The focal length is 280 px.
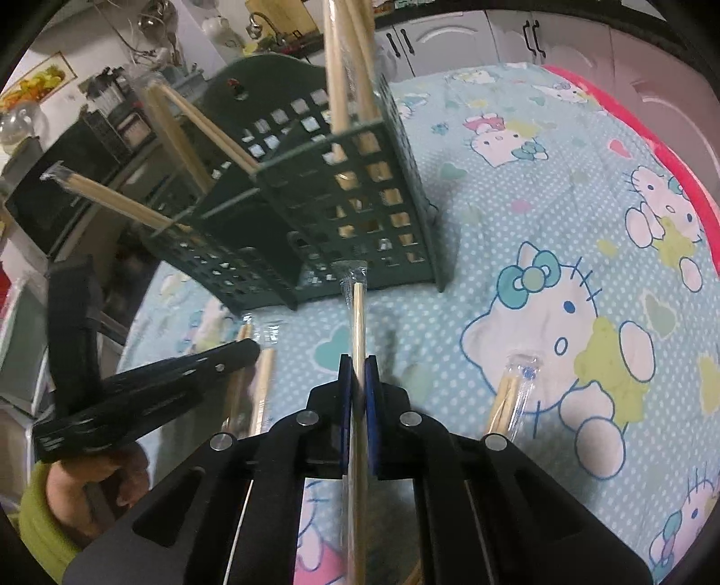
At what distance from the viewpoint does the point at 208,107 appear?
0.440 feet

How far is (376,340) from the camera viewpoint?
6.28 inches

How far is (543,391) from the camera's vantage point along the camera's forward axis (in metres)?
0.105

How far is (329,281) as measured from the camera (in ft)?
0.574

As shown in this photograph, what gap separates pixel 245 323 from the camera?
0.705 feet

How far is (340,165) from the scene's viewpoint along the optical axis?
0.103 metres

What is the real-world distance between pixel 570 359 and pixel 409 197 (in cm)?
11.3

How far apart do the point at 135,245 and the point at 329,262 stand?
1045 millimetres

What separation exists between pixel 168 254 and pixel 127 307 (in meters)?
0.937

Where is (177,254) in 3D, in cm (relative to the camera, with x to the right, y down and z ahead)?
(-12.5, -2.9, 16.1)

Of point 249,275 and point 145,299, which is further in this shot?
point 145,299

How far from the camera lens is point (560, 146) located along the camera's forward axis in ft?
0.575

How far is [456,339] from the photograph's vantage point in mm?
140

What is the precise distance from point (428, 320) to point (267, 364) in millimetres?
112

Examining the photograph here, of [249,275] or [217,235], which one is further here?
[249,275]

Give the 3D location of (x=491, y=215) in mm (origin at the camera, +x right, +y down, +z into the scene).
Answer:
(93, -56, 171)

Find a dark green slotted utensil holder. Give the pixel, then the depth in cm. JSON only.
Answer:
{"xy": [360, 216], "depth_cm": 12.7}

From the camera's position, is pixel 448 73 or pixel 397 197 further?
pixel 448 73
